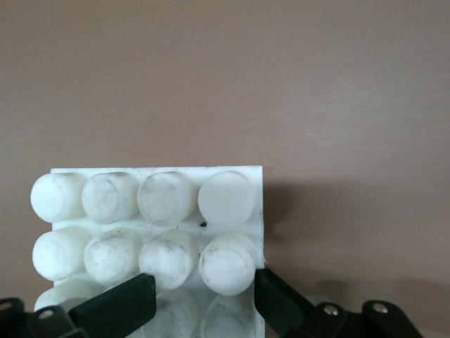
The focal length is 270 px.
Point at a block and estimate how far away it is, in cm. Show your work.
Location: (185, 225)
Endpoints: (33, 254), (263, 251)
Apparent size = sqrt((263 - 33)^2 + (254 - 251)^2) = 230 px
Physical size: about 12.3 cm
Distance = focal length * physical size / apparent size = 270 * 12.3 / 230 = 14.4 cm
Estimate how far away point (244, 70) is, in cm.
14.9
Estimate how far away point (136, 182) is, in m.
0.151
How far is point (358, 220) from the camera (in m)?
0.137
